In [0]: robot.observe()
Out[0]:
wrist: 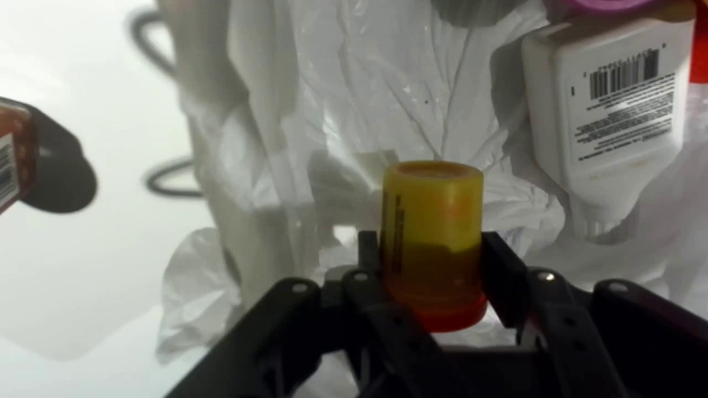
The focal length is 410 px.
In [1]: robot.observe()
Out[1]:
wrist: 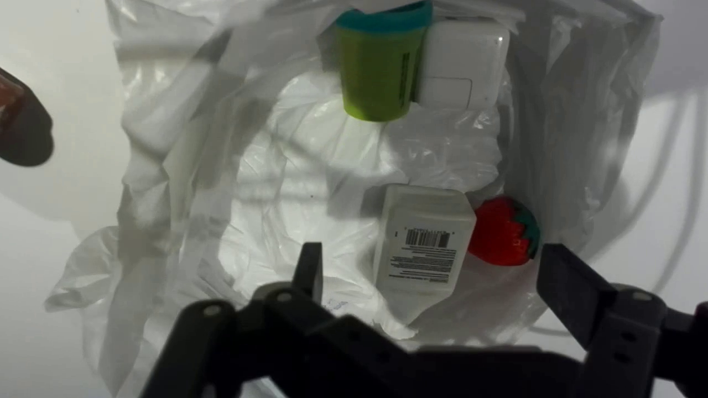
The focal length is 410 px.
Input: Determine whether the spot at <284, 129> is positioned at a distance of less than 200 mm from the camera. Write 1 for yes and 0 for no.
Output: 0
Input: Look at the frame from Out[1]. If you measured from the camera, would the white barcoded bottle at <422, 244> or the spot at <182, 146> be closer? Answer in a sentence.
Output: It looks like the spot at <182, 146> is nearer.
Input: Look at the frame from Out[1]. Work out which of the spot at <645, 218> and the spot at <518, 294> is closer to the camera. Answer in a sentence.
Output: The spot at <518, 294> is nearer.
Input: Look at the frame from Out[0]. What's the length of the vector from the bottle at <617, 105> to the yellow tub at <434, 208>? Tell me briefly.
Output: Roughly 93 mm.
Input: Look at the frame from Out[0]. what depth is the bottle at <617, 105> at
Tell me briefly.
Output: Looks like 163 mm.
